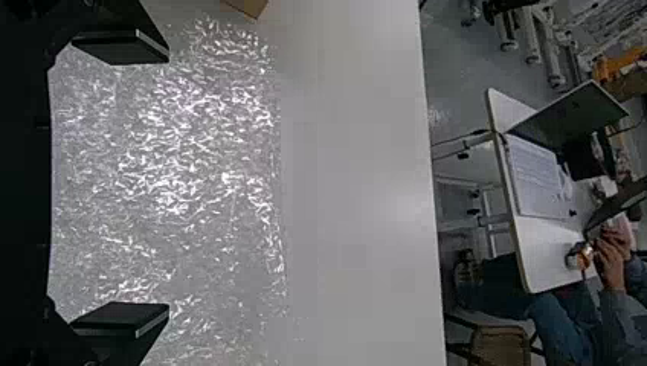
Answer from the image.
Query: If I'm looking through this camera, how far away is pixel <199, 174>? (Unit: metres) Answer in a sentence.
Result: The depth of pixel <199, 174> is 0.26m.
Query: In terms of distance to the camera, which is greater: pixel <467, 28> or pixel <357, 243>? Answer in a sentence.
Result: Looking at pixel <467, 28> and pixel <357, 243>, the one further back is pixel <467, 28>.
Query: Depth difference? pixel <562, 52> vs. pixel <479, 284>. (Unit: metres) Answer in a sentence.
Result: Pixel <562, 52> is more remote from the camera than pixel <479, 284> by 2.41m.
